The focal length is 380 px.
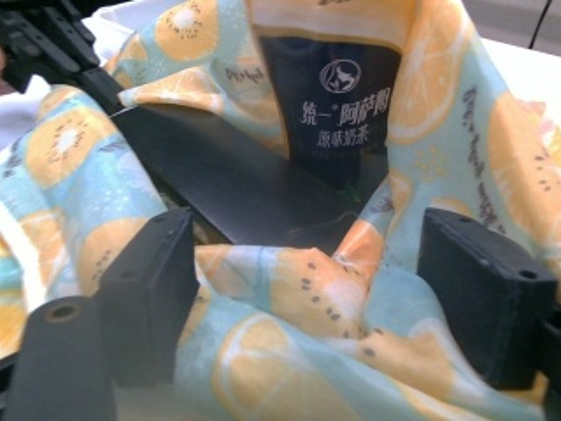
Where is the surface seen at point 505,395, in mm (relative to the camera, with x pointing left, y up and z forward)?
(-42, -34, 71)

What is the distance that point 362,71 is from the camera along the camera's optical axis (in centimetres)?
15.3

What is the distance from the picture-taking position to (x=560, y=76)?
353mm

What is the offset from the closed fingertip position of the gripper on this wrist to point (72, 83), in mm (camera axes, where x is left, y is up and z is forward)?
(143, 90, 133)

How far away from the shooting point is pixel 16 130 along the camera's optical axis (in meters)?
0.315

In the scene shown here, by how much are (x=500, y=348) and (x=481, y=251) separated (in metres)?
0.018

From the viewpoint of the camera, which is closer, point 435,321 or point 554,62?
point 435,321

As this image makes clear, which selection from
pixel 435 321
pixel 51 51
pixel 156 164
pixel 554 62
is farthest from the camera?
pixel 554 62

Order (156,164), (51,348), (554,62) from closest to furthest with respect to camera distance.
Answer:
(51,348), (156,164), (554,62)

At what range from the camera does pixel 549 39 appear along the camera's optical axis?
1.242 metres

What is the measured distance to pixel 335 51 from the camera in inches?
5.92

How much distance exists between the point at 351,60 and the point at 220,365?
0.412 feet

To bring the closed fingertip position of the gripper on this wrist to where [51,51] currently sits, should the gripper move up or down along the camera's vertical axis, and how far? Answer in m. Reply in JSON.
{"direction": "up", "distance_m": 0.105}

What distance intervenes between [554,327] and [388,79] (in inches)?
4.48

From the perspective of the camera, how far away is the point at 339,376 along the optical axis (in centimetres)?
6.9

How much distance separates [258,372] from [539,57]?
0.449 metres

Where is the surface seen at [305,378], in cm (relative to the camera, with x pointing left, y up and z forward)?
(-0.5, -3.1, 7.0)

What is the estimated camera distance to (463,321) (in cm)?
8.0

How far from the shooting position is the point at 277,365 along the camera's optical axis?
0.235ft

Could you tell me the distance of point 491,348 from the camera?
72 mm

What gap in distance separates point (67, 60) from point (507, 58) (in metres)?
0.395

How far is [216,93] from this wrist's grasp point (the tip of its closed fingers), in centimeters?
14.0

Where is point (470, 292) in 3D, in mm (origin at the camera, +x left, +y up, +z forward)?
(-38, -17, 78)

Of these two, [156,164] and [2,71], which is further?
[2,71]

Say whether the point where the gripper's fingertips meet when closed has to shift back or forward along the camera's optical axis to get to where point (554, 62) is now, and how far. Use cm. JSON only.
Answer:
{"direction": "forward", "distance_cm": 26.2}

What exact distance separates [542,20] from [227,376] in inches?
61.81
